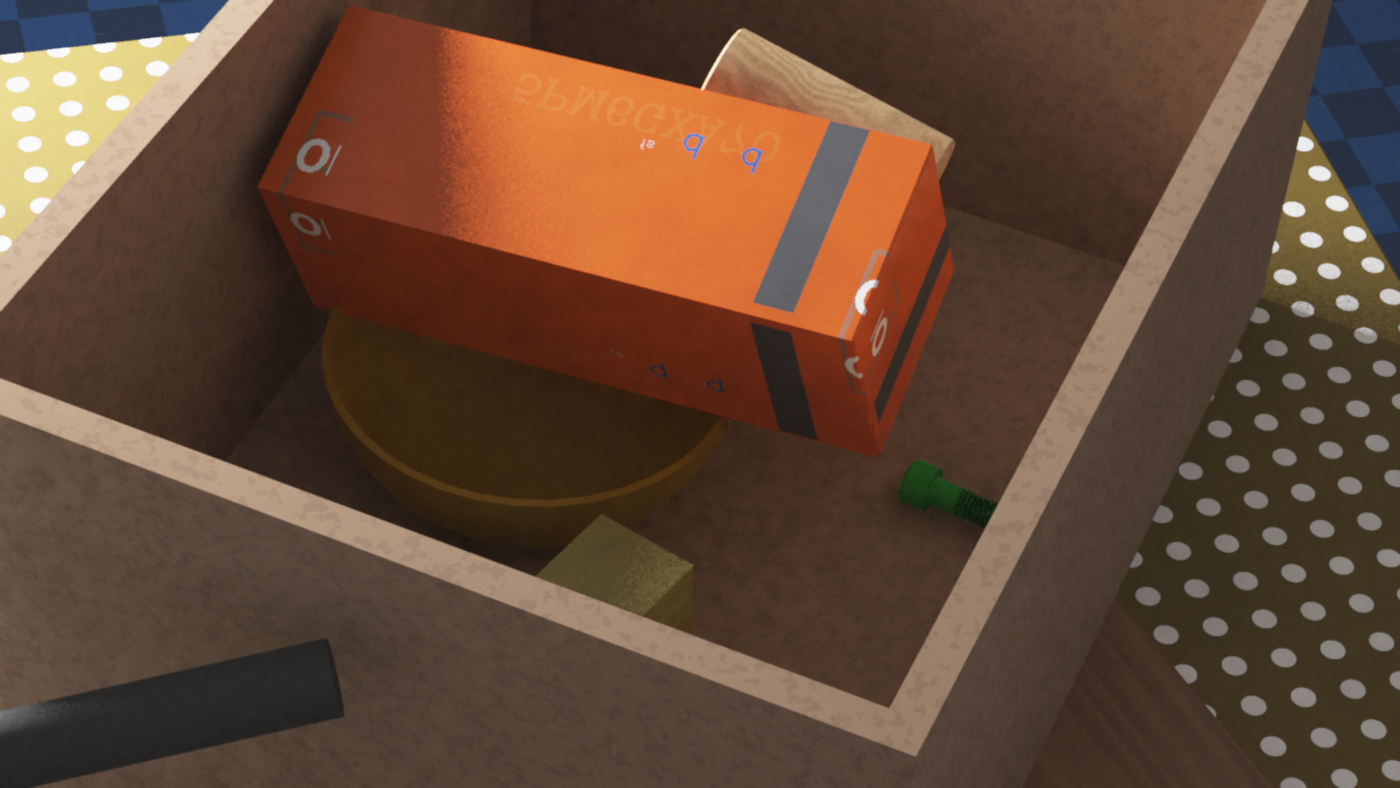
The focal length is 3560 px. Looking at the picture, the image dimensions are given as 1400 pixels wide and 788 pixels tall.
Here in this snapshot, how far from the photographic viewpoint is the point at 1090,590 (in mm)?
1110

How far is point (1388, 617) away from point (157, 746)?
1.446 feet

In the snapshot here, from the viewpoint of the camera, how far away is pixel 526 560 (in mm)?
1165

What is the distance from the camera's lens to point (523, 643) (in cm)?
93.3

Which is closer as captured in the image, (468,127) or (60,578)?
(60,578)

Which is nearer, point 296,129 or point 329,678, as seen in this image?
point 329,678

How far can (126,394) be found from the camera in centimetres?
109.3

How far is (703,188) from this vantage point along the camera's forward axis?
3.558 ft

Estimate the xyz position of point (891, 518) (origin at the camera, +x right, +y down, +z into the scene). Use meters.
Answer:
(0.064, 0.042, 1.189)

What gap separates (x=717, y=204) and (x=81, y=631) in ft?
0.757

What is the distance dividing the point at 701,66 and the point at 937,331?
0.140m

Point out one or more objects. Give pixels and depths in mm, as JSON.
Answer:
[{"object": "bolt", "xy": [943, 494], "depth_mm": 1183}]

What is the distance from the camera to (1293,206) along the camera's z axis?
1.324m

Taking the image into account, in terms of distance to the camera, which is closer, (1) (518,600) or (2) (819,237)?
(1) (518,600)

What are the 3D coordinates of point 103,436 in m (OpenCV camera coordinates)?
(-0.161, 0.011, 0.959)

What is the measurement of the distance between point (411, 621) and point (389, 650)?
1.6 cm

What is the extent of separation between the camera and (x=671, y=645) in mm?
919

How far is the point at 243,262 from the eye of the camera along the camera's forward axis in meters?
1.146
